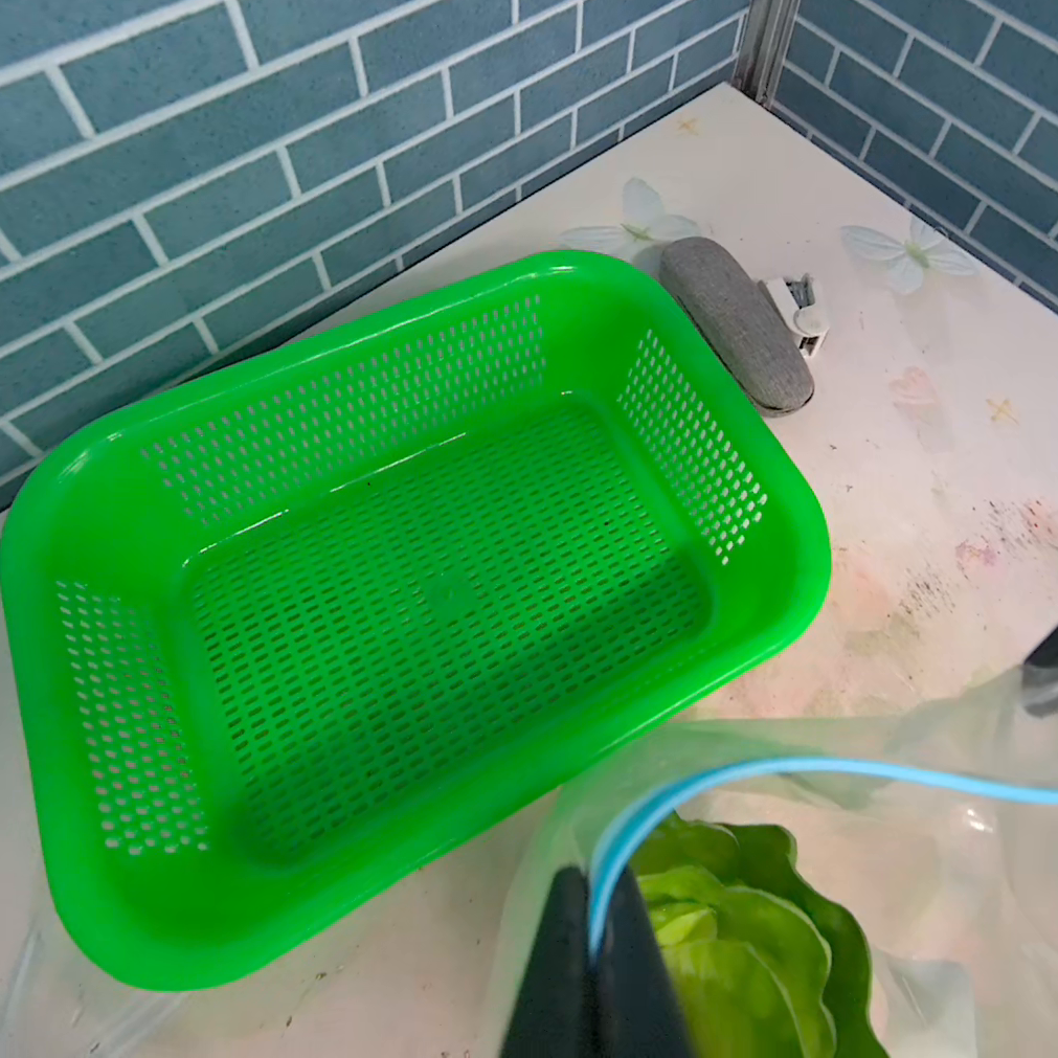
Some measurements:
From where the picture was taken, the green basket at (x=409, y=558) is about 43.8cm away.
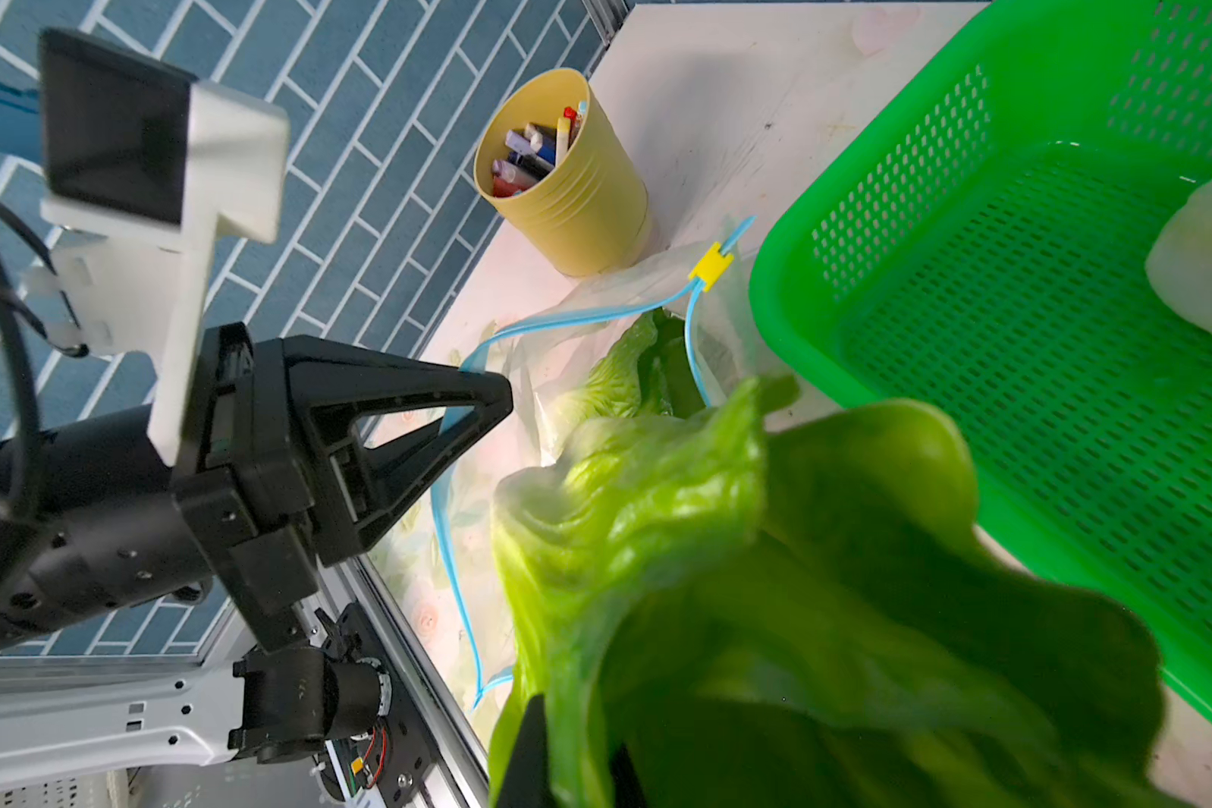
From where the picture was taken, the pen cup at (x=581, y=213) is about 41.9cm away.
